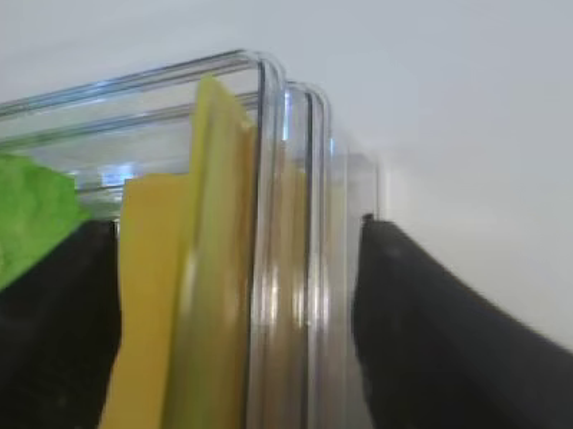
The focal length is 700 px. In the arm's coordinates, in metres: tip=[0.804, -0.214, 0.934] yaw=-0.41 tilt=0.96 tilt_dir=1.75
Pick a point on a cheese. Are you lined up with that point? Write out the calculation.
Cheese: pixel (214, 279)
Spot straight below the gripper: (455, 320)
Error right in the picture ~ -0.014 m
Error up in the picture ~ 0.002 m
Picture right, in the arm's axes = (cos(yaw), sin(yaw)) = (cos(-0.41), sin(-0.41)) = (0.917, -0.399)
Picture up, in the arm's axes = (-sin(yaw), cos(yaw)) = (0.399, 0.917)
Move = error right * picture right + error up * picture up = -0.014 * (0.917, -0.399) + 0.002 * (0.399, 0.917) = (-0.012, 0.007) m
New position = tip + move = (0.804, -0.214) + (-0.012, 0.007) = (0.792, -0.207) m
Length of the move = sqrt((-0.012)**2 + 0.007**2) = 0.014 m
Lined up (within 0.02 m)? 0.014 < 0.02, so yes
